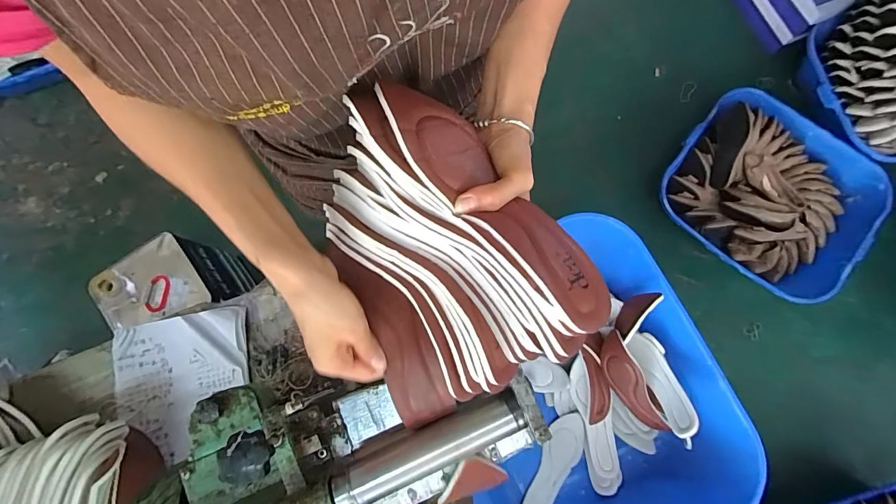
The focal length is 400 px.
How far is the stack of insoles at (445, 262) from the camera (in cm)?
32.3
